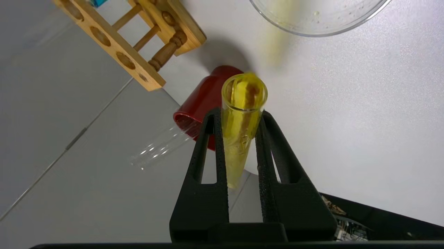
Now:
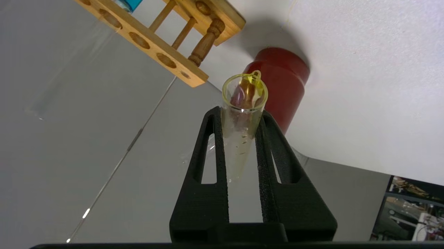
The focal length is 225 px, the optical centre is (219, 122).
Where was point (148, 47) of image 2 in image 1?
[109, 45]
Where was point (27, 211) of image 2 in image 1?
out of view
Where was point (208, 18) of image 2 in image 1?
[172, 29]
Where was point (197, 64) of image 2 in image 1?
[156, 69]
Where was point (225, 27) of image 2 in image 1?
[187, 40]
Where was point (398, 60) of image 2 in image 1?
[324, 91]
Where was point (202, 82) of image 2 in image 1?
[159, 87]
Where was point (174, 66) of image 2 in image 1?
[133, 67]
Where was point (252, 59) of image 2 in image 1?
[208, 73]
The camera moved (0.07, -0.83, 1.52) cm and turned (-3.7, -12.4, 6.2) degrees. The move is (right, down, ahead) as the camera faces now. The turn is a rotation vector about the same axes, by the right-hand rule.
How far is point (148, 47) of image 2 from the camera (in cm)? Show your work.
Same point in image 1: (109, 45)
Lens distortion: small
Without the rotation = (109, 45) rotated by (3.7, 12.4, -6.2) degrees = (155, 45)
Parallax in x = 155 - 148 = 7 px, too small to triangulate
Depth ~ 21.8 cm
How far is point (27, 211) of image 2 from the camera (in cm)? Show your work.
Same point in image 1: out of view, so can't triangulate
Depth ~ 34.5 cm
